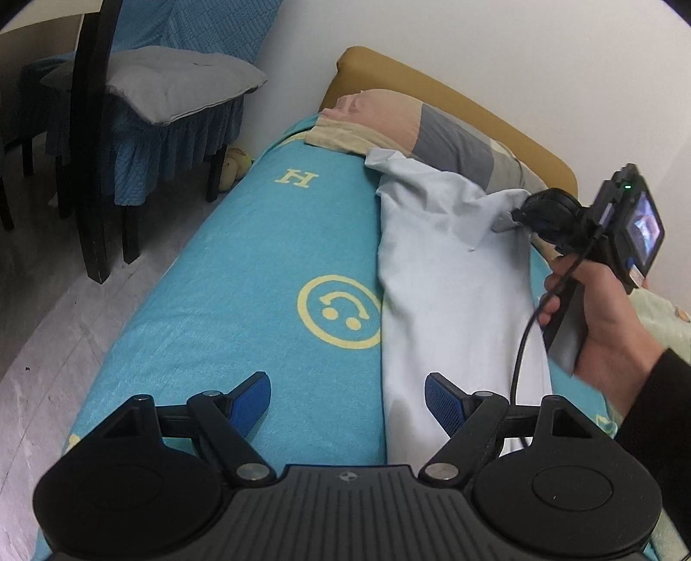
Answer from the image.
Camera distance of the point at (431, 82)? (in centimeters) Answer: Roughly 70.1 centimeters.
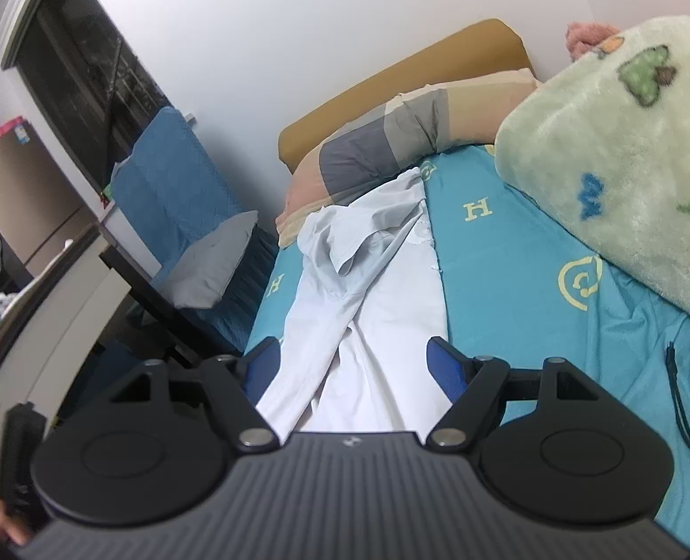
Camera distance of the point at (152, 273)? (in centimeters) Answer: Roughly 172.0 centimeters.
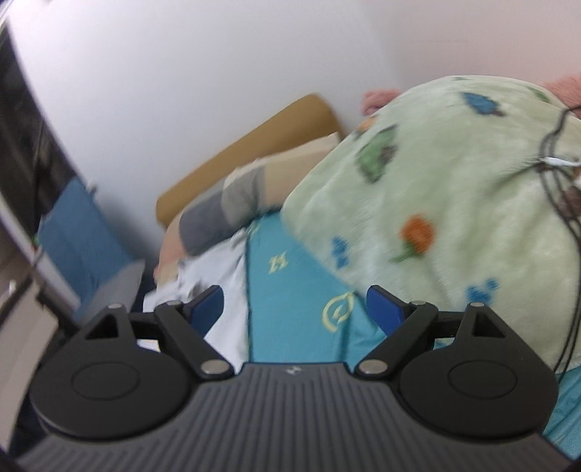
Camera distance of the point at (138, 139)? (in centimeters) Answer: Roughly 101.8 centimeters.
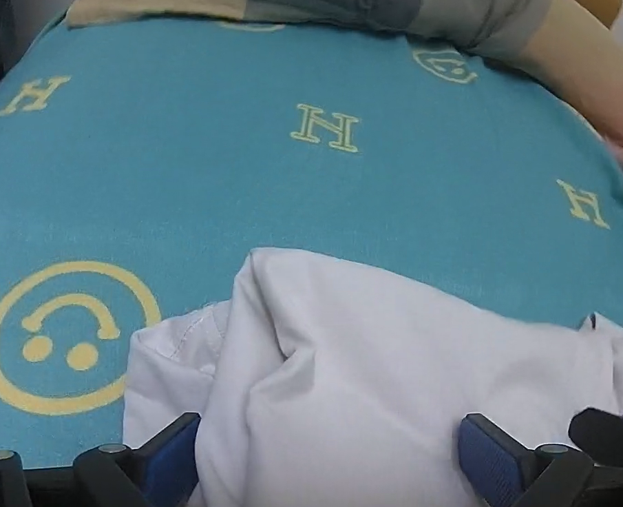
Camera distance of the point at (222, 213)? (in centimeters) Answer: Roughly 24.9 centimeters.
